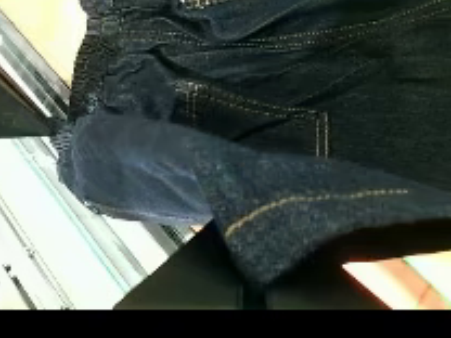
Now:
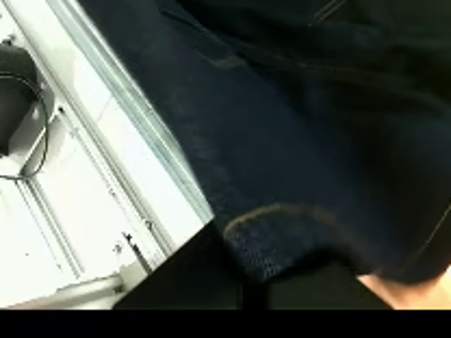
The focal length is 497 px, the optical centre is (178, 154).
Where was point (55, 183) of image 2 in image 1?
out of view
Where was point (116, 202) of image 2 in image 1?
out of view
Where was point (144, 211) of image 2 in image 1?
[26, 239]
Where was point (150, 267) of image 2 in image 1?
[32, 301]
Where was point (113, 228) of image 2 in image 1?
out of view
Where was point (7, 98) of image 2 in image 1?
out of view
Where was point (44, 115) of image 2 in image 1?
out of view
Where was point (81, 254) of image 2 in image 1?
out of view
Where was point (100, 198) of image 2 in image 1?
out of view
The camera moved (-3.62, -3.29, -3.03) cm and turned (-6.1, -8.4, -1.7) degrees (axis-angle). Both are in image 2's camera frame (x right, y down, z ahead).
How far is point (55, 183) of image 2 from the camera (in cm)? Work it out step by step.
Same point in image 1: out of view, so can't triangulate
Depth by eye ≈ 55.0 cm
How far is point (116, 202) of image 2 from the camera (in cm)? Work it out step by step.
Same point in image 1: out of view, so can't triangulate
Depth by eye ≈ 50.3 cm
